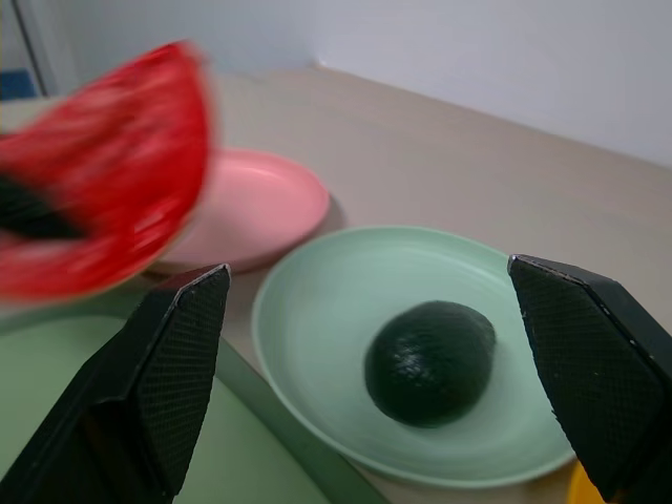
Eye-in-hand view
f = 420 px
1. How much jaw opening does the avocado require?
60 mm
